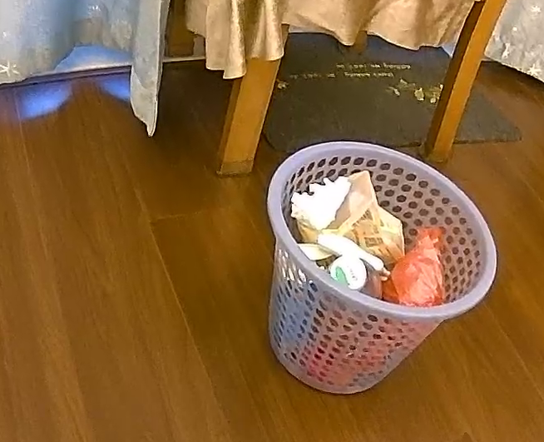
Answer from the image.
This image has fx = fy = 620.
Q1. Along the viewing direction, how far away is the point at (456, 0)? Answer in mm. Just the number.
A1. 783

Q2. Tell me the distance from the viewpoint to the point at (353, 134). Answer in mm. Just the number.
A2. 1056

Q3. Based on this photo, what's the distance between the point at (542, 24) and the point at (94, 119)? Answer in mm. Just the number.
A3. 1039

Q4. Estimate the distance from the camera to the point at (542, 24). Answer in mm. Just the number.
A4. 1323

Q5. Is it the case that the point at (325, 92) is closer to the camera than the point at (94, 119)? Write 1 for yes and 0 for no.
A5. 0

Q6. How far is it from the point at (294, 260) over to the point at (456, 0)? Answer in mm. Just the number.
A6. 473

